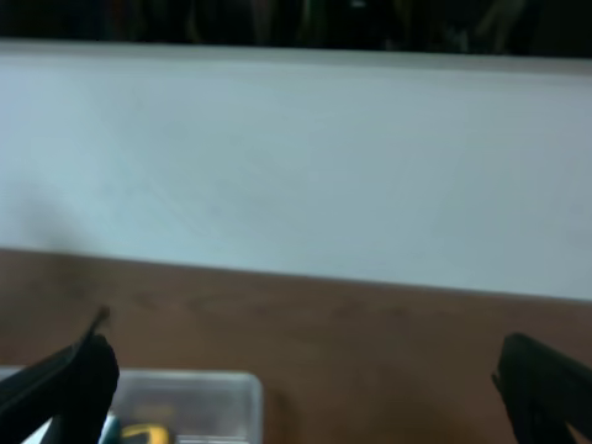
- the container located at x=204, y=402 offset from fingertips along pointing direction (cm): 23.4
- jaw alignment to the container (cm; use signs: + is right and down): (-10.8, 28.3)
